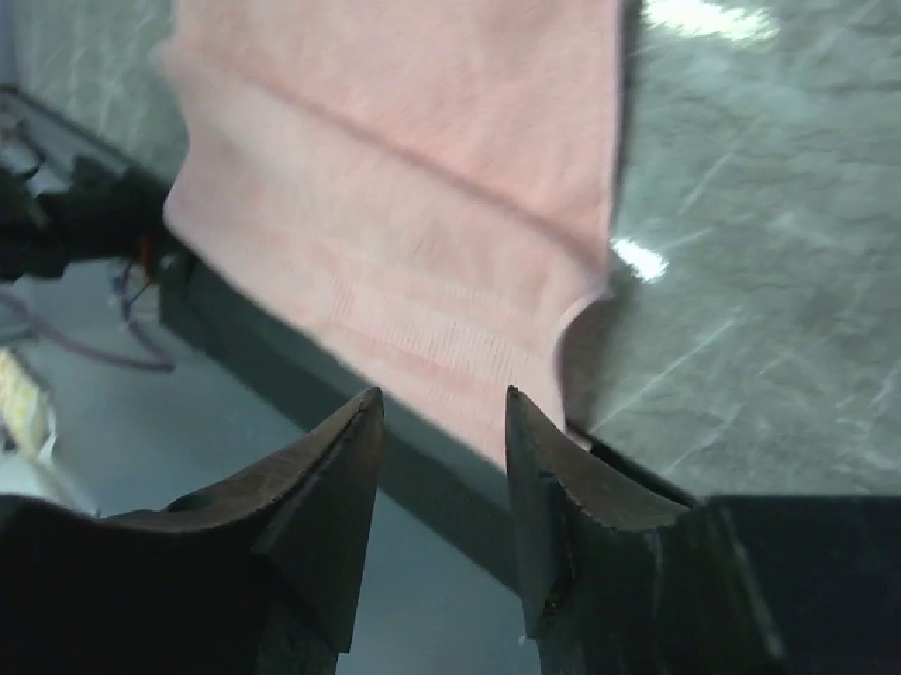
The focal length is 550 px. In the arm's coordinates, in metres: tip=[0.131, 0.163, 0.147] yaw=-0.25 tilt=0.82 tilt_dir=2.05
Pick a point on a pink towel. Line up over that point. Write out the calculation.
Pink towel: at (396, 176)
Spot straight below the gripper: (628, 300)
Offset right in the picture ~ -0.141 m
Offset up in the picture ~ 0.055 m
Picture right, in the arm's axes = (cos(yaw), sin(yaw)) = (cos(-0.25), sin(-0.25)) = (0.969, -0.247)
Picture up, in the arm's axes = (-sin(yaw), cos(yaw)) = (0.247, 0.969)
Move = offset right * picture right + offset up * picture up = -0.141 * (0.969, -0.247) + 0.055 * (0.247, 0.969) = (-0.123, 0.088) m
Target = tip + move = (0.131, 0.163) + (-0.123, 0.088) = (0.008, 0.251) m
Distance to move = sqrt((-0.123)**2 + 0.088**2) = 0.151 m
Lined up before the move (within 0.02 m)? 0.151 >= 0.02, so no
